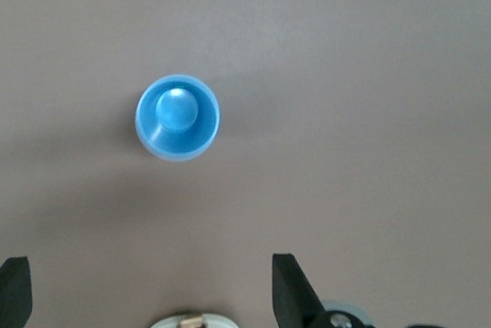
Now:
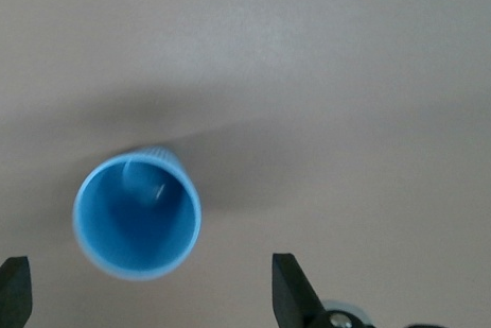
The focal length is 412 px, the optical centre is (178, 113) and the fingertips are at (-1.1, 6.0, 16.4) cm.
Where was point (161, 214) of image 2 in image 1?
[189, 130]
